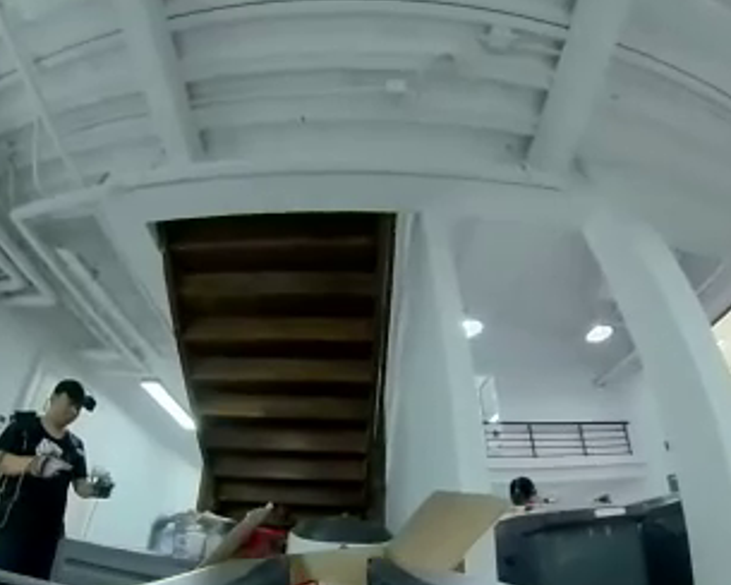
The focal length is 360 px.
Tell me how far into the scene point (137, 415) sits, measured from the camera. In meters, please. 3.28 m.
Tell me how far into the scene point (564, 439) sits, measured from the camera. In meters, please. 6.54 m.
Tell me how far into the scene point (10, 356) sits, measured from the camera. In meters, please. 1.87 m.
